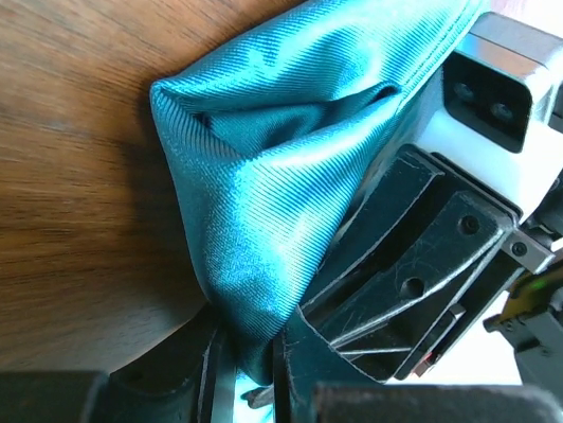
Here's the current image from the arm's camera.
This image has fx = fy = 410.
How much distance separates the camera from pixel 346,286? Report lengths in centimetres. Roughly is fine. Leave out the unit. 17
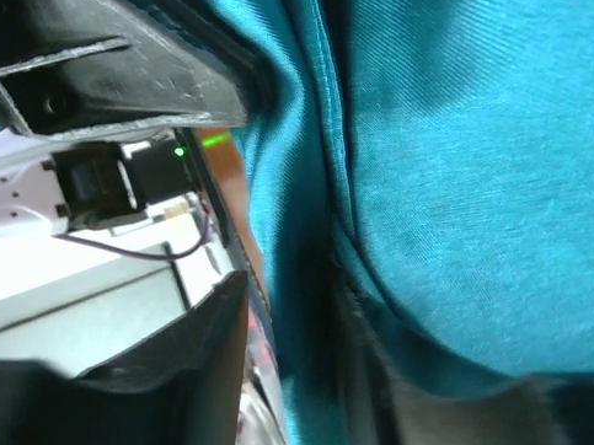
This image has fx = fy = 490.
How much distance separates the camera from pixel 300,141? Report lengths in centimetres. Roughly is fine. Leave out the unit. 11
